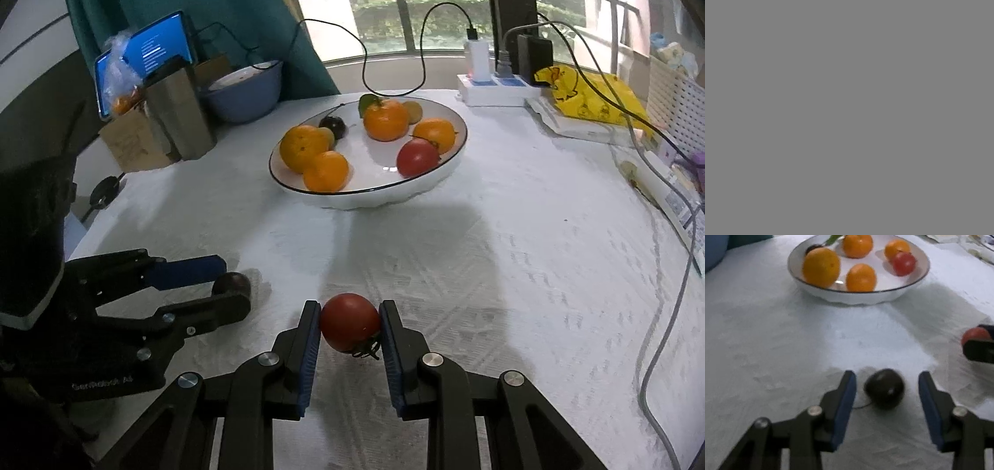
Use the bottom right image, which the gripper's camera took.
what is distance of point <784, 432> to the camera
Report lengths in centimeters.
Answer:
8 centimeters
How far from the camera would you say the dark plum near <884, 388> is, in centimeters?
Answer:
11 centimeters
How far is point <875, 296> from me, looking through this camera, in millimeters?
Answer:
161 millimeters
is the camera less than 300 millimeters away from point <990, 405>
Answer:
Yes
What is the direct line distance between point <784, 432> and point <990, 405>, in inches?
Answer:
6 inches
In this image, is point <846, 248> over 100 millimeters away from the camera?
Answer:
Yes
